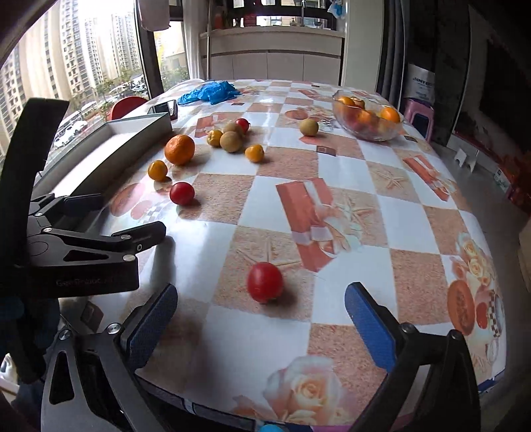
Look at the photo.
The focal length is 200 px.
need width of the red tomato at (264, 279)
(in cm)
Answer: 2.0 cm
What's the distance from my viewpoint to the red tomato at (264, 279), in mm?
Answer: 110 mm
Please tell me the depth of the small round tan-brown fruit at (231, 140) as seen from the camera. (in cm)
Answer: 22.3 cm
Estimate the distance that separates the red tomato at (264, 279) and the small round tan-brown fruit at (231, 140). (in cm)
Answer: 17.6 cm
